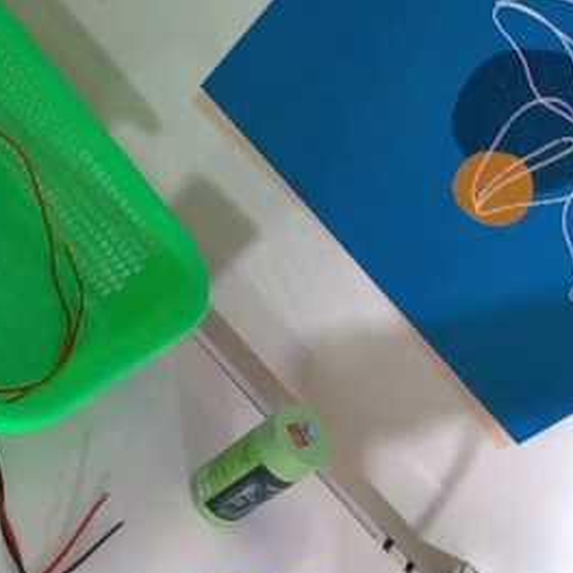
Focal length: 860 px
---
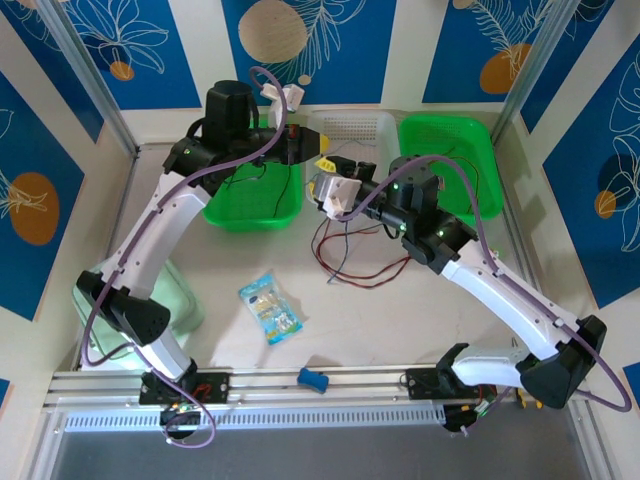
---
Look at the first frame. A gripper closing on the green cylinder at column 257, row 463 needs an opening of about five centimetres.
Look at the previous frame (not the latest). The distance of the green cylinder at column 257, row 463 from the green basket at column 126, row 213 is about twenty-two centimetres.
